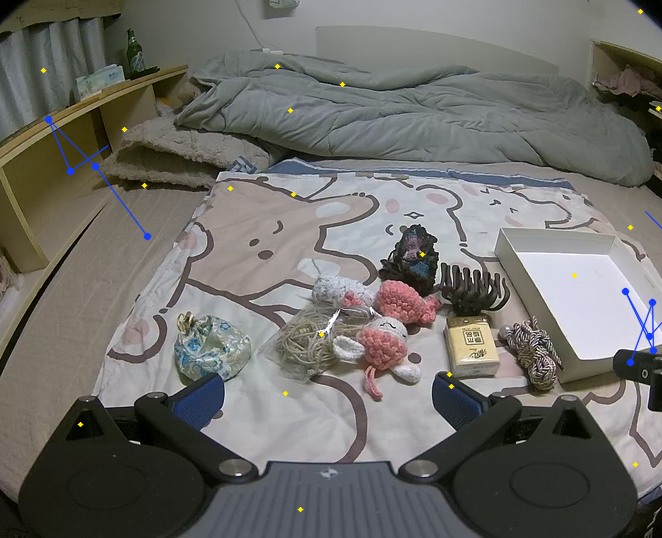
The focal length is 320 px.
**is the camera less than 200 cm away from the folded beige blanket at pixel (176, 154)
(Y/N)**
Y

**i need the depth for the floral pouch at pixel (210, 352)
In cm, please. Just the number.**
32.5

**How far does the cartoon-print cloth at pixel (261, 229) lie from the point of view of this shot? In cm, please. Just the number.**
56.8

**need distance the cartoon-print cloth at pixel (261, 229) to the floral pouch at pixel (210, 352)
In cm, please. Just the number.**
29.3

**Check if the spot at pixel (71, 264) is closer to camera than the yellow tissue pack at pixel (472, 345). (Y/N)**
N

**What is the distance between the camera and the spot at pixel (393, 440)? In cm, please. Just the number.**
26.9

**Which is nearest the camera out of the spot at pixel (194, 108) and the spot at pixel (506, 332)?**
spot at pixel (506, 332)

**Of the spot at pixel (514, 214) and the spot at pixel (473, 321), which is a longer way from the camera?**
spot at pixel (514, 214)

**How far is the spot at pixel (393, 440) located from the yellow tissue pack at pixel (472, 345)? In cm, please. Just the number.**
14.0

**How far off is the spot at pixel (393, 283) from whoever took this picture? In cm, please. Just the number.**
36.8

